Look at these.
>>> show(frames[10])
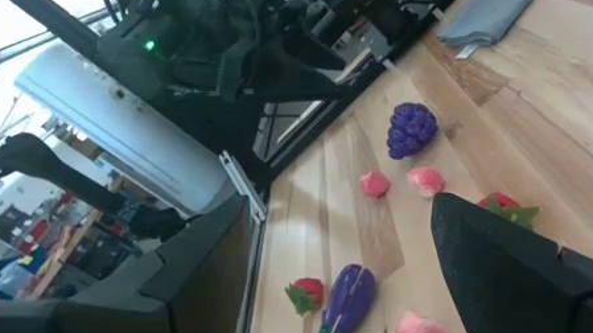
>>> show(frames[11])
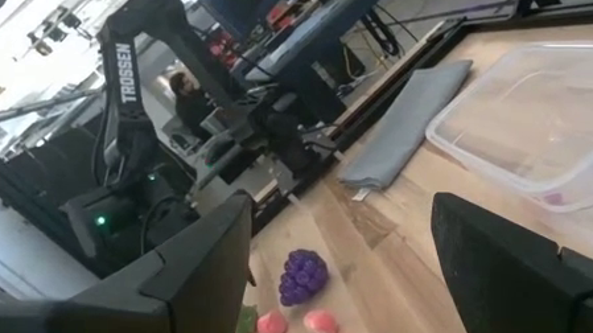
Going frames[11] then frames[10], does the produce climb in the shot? Yes.
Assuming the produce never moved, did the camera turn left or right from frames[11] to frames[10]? Left.
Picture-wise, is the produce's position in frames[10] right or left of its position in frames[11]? Right.
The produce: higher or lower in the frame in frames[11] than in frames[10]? Lower.
